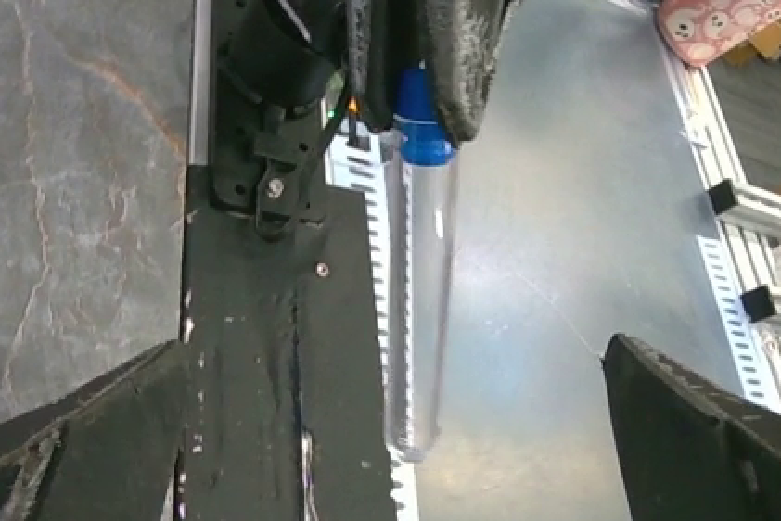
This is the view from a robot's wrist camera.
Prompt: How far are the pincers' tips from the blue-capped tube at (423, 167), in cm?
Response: 3.9

